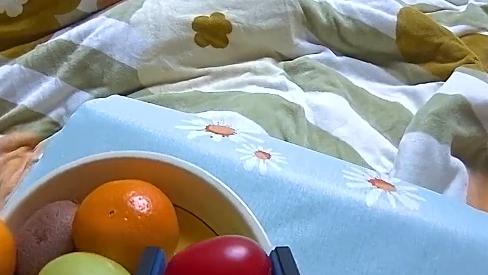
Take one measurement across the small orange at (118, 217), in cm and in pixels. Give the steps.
Physical span ≈ 5.6 cm
Edge pixels: (82, 202), (176, 243)
Span in pixels = √((176 - 82)² + (243 - 202)²) = 103 px
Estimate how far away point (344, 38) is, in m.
0.532
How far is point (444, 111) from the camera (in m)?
0.352
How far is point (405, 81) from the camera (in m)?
0.491
